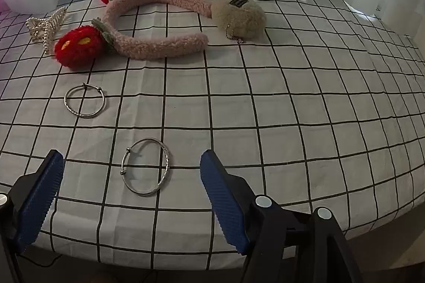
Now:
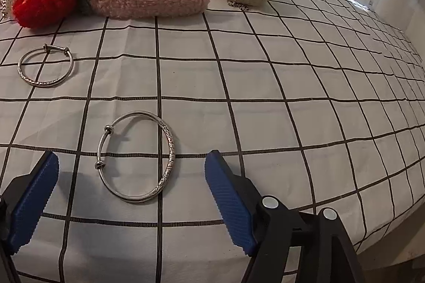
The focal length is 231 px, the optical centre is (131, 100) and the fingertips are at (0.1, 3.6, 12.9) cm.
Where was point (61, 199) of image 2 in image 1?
[99, 193]
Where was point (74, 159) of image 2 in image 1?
[107, 169]
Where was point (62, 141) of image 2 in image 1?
[99, 156]
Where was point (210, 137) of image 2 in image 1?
[195, 156]
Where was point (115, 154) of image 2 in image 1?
[132, 165]
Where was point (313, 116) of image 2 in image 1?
[280, 140]
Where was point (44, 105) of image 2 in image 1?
[86, 131]
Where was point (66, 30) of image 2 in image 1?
[98, 69]
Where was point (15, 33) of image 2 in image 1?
[57, 69]
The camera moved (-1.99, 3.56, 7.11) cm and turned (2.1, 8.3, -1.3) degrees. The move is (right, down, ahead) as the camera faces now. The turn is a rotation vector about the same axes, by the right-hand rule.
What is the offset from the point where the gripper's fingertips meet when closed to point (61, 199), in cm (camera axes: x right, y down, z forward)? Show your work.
In image 1: (99, 193)
Lens distortion: too large to triangulate
Depth ~ 11.0 cm
Right of the camera ~ -3.7 cm
Down from the camera ~ 5.3 cm
Offset = (right, down, depth) - fingertips = (-3.7, 5.3, 11.0) - (0.1, 3.6, 12.9) = (-3.8, 1.7, -1.9) cm
Is that point where the fingertips would close? maybe
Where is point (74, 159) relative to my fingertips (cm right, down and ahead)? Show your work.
In image 1: (107, 169)
Lens distortion: small
With the camera's turn undone = (107, 169) rotated by (-2.1, -8.3, 1.3) degrees = (70, 179)
Shift in y = 179 - 159 = 20 px
Pixels from centre = 179 - 100 = 79 px
Depth = (focal length * move down - pixels from centre * move ahead) / shift = (231 * 3.56 - 79 * 7.11) / 20 = (822.36 - 561.69) / 20 = 260.67 / 20 = 13.0 cm
Right of the camera ~ -3.4 cm
Down from the camera ~ 3.5 cm
Offset = (right, down, depth) - fingertips = (-3.4, 3.5, 13.0) - (0.1, 3.6, 12.9) = (-3.5, -0.1, 0.1) cm
Is that point where the fingertips would close? maybe
